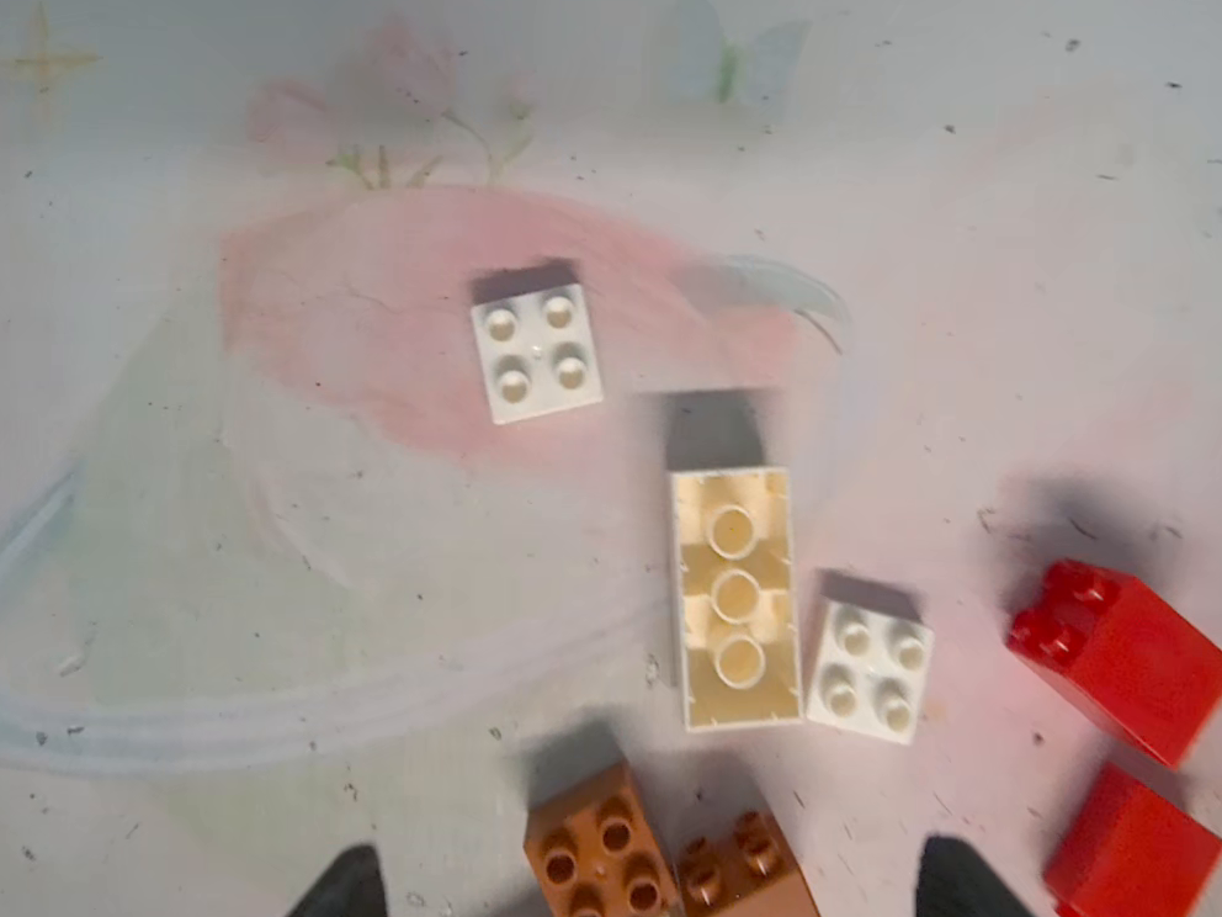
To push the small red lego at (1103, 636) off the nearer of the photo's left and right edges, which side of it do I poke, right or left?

left

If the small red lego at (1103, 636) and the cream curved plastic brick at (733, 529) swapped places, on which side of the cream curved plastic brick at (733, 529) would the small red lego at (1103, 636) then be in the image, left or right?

left

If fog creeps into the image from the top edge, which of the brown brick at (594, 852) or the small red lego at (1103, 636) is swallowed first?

the small red lego

